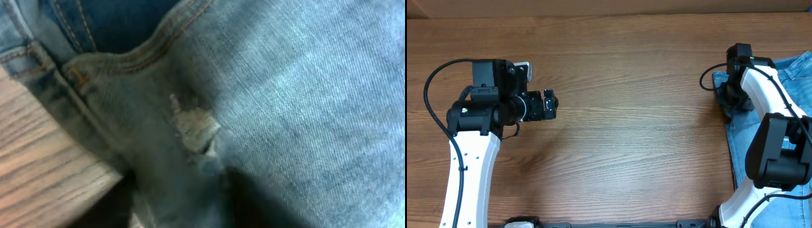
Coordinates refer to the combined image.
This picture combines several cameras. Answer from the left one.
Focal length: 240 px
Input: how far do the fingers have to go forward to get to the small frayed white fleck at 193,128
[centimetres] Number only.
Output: 1.8
